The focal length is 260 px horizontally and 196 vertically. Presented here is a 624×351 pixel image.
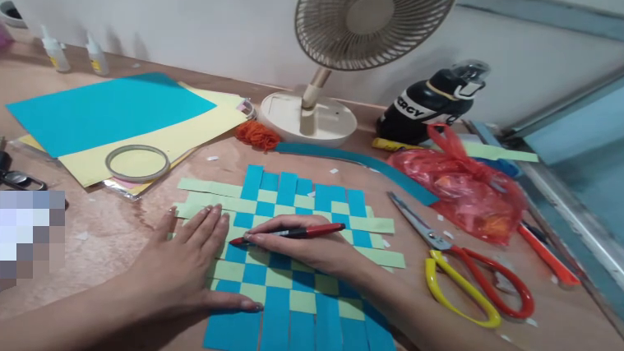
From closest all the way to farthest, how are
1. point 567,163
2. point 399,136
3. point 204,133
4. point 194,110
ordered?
1. point 204,133
2. point 194,110
3. point 399,136
4. point 567,163

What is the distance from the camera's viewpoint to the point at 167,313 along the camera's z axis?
0.205 meters

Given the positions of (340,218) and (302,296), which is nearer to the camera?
(302,296)

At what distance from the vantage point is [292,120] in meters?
0.474

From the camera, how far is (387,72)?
0.598m

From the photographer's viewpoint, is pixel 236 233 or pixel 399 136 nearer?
pixel 236 233

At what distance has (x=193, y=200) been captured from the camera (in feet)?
1.077

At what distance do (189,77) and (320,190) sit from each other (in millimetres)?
433

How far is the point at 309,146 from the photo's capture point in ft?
1.542

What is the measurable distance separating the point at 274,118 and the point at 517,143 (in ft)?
2.135

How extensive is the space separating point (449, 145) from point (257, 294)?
0.425 m

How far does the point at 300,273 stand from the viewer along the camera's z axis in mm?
320

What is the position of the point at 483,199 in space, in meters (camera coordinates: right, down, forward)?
(0.250, 0.048, 0.480)

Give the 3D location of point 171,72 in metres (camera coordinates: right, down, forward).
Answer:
(-0.308, -0.306, 0.512)

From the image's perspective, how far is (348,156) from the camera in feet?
1.634

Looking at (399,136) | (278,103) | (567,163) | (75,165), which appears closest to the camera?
(75,165)

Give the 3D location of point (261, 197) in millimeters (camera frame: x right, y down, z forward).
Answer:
(-74, 43, 376)

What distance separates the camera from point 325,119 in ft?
1.658

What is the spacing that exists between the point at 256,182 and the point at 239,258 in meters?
0.147

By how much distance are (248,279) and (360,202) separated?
0.226m

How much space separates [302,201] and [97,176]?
0.296 meters

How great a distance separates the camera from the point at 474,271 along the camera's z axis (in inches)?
16.48

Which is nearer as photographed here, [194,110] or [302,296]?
[302,296]
